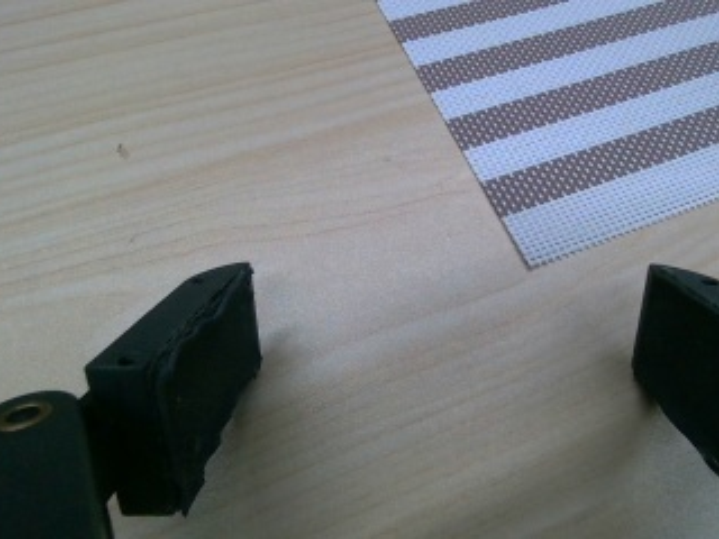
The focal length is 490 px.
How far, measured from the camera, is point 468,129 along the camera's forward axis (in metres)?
0.132

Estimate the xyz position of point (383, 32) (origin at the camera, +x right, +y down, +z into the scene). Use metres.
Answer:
(0.008, -0.075, 0.153)

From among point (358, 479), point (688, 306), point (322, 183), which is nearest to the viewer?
point (688, 306)

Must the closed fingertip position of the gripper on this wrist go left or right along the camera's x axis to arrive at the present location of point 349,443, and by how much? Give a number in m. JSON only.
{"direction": "left", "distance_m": 0.023}

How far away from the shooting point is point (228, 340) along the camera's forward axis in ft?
0.263

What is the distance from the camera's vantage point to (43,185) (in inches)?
5.29

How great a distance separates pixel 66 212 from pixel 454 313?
0.100 meters

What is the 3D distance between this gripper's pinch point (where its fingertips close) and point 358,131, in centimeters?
5.5

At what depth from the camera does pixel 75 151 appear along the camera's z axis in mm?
139

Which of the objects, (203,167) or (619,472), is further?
(203,167)

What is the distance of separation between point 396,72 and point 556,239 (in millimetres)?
70

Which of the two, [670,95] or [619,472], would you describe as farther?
[670,95]

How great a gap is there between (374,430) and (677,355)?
0.057m

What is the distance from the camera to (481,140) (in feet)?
0.424

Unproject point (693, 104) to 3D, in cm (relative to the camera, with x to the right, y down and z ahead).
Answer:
(9.5, -4.7, 13.0)

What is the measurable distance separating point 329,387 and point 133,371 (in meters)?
0.049

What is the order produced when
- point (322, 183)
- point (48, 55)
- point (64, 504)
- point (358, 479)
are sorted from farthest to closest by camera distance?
point (48, 55) > point (322, 183) > point (358, 479) > point (64, 504)

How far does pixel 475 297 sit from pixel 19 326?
102mm

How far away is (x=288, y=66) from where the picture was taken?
0.488 feet

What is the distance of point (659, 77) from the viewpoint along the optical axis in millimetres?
136

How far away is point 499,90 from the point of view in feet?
0.450

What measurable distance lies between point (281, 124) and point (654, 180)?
3.97 inches

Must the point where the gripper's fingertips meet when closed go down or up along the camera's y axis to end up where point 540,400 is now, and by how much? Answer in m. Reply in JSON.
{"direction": "down", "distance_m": 0.020}

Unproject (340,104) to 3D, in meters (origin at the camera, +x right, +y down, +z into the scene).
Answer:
(-0.005, -0.047, 0.140)

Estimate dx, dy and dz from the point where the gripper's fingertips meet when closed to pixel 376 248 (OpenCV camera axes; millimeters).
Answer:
(-16, -13, 5)

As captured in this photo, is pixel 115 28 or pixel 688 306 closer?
pixel 688 306

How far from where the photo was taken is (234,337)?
0.272ft
